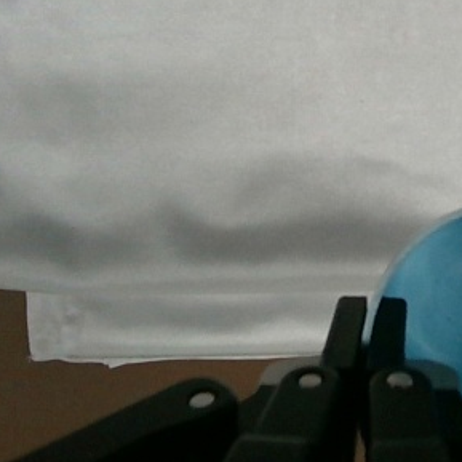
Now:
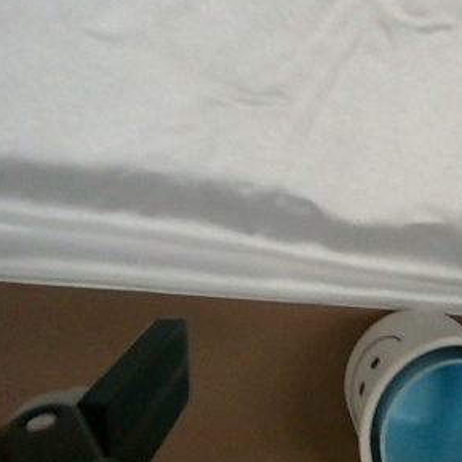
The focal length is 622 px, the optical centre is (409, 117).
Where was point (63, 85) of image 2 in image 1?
out of view
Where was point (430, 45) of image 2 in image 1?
out of view
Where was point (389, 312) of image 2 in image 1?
out of view
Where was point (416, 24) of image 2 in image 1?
out of view
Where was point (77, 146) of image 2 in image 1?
out of view
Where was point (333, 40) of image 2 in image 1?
out of view
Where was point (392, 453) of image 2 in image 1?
out of view
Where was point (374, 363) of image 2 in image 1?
out of view
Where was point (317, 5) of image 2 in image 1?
out of view
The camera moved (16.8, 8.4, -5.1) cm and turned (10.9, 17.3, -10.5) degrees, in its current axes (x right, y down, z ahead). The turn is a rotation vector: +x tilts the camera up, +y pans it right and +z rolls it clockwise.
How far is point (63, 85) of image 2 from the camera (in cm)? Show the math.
In image 1: out of view, so can't triangulate
Depth by eye ≈ 35.1 cm
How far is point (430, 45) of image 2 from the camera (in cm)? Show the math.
In image 1: out of view, so can't triangulate
Depth by eye ≈ 40.6 cm
